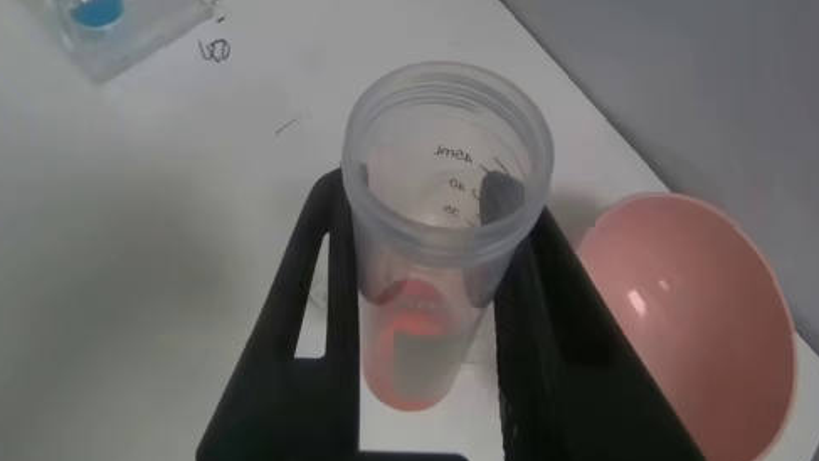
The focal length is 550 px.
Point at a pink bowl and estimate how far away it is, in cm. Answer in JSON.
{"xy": [700, 325], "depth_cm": 33.9}
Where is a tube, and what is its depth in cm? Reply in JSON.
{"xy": [434, 256], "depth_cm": 9.3}
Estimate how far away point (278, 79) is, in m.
0.336
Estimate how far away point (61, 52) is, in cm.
30.1
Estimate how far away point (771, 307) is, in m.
0.310
